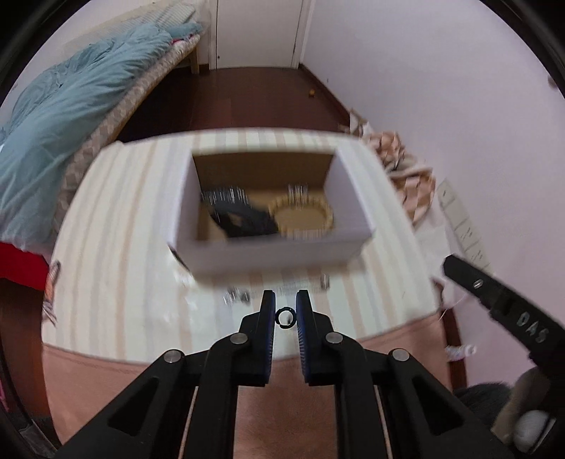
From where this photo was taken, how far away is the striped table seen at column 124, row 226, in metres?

approximately 0.232 metres

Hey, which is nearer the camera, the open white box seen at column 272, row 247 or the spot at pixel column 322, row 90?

the open white box seen at column 272, row 247

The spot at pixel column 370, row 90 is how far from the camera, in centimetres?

approximately 91.9 centimetres

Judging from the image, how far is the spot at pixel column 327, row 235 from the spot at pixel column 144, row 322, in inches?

approximately 8.1 inches

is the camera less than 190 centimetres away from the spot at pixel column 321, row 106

yes

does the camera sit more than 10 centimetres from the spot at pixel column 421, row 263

yes

